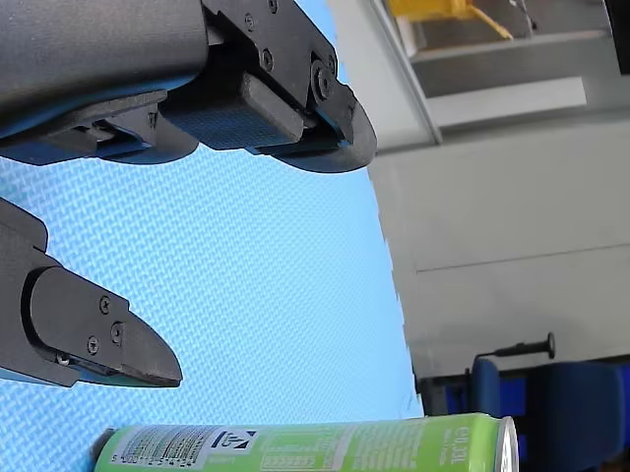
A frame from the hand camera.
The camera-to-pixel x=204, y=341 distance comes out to 1.0 feet.
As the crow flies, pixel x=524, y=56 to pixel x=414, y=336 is 3.9 feet.
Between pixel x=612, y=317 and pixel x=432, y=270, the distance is 2.5 feet.
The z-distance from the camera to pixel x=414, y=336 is 8.4 feet.
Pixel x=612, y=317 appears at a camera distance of 7.3 feet.
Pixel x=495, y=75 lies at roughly 7.6 feet from the camera.
